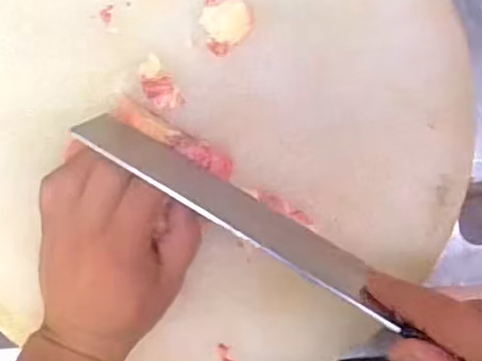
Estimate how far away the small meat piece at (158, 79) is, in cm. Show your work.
Edge pixels: (147, 56), (176, 108)
Real size ≈ 4.1 cm
Size in the image = sqrt((176 - 147)^2 + (108 - 56)^2) = 60 px
Focal length ≈ 670 px
Distance = focal length * real size / size in the image = 670 * 4.1 / 60 = 45.8 cm
